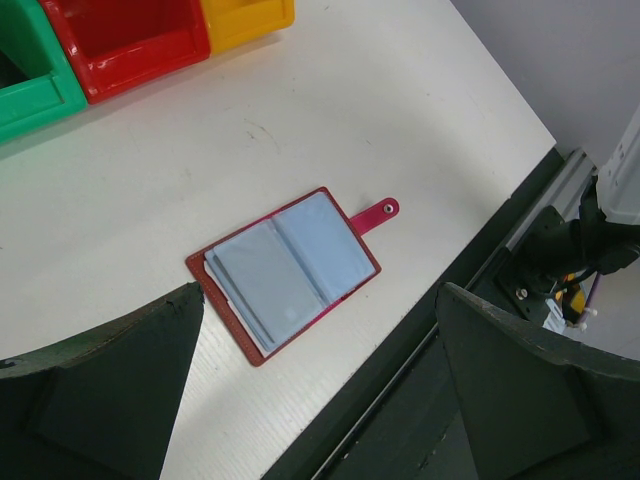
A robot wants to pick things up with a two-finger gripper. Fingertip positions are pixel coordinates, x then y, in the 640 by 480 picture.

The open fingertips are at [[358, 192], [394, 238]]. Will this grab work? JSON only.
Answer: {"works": true}

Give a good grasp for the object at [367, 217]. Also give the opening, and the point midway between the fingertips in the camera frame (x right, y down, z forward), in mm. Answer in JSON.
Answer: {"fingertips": [[365, 198], [385, 233]], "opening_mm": 41, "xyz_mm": [56, -32, 408]}

